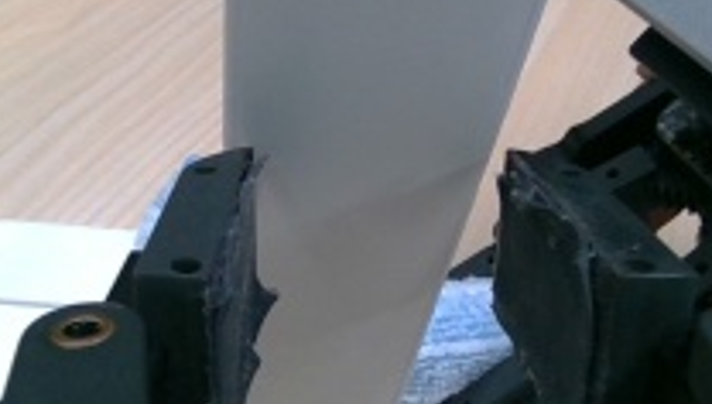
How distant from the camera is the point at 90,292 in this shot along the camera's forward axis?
10.67 inches

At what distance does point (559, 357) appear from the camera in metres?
0.09

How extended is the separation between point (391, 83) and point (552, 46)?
35.8 cm

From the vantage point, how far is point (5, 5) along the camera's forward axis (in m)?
0.40

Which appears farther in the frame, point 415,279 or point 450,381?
point 450,381

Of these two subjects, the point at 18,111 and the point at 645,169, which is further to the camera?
the point at 18,111

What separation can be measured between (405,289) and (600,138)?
4.25 inches

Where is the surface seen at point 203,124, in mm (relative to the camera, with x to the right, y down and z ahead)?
(-72, -36, 346)

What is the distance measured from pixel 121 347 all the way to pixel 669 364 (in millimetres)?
53

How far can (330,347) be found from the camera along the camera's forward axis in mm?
158

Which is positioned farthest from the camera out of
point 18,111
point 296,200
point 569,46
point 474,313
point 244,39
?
point 569,46

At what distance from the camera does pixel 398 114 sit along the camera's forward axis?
0.333 feet

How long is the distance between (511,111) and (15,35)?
26.1cm

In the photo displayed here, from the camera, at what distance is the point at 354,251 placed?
130mm

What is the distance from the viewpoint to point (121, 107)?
0.35m

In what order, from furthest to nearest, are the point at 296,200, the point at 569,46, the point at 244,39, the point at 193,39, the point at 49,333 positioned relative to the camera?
1. the point at 569,46
2. the point at 193,39
3. the point at 296,200
4. the point at 244,39
5. the point at 49,333

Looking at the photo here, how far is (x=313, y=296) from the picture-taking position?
0.466 ft

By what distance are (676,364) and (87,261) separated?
0.24m

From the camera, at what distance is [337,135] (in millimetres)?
105

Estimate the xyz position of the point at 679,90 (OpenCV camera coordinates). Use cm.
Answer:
(7.3, -2.5, 17.0)

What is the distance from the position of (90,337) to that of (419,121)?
0.05 meters

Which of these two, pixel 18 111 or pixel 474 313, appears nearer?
pixel 474 313

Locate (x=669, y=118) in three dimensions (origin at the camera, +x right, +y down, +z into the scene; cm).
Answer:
(8.5, -2.3, 20.6)
